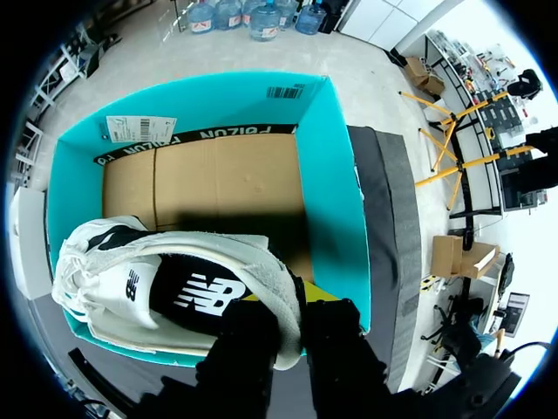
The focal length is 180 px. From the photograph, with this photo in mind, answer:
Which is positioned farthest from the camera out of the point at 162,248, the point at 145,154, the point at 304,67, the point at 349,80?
the point at 349,80

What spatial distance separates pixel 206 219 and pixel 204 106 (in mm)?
166

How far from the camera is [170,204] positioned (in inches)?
9.82

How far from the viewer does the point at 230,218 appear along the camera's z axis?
0.27m

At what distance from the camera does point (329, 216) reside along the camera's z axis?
0.713 feet

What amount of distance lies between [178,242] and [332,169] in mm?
164

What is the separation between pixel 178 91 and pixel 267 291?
0.21 meters

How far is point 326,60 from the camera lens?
1.28m

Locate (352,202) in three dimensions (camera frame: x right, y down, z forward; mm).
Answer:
(56, -12, 164)

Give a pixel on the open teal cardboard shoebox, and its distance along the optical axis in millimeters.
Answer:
(343, 184), 175 millimeters

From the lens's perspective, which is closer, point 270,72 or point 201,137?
point 270,72

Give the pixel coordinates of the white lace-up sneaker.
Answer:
[131,263]

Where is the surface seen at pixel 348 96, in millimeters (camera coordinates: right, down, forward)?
(480, -1012, 1281)

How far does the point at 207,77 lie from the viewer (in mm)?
132

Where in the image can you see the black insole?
[187, 292]

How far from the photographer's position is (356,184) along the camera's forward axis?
15.5 centimetres

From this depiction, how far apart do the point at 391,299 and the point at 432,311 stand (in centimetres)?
195.7

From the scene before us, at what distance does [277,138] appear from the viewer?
29.6 centimetres

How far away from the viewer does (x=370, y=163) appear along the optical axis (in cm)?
34.7

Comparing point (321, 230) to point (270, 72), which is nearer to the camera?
point (270, 72)
